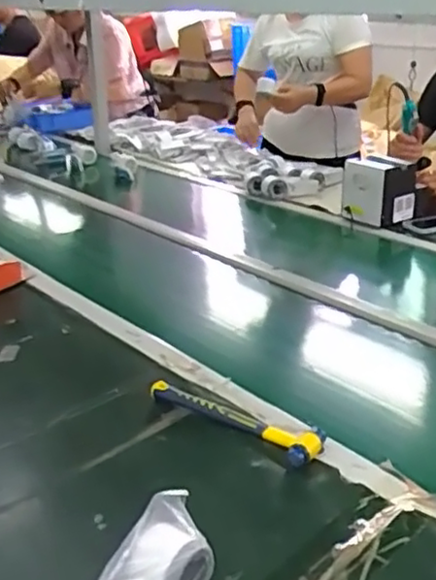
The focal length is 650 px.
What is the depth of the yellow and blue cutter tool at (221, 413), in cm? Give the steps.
Opposite edges: (149, 393), (322, 449)
Physical size parallel to the image plane: about 22.5 cm
Size in the image = sqrt((322 - 149)^2 + (449 - 393)^2) = 182 px
Distance = focal length * physical size / size in the image = 650 * 22.5 / 182 = 80.4 cm
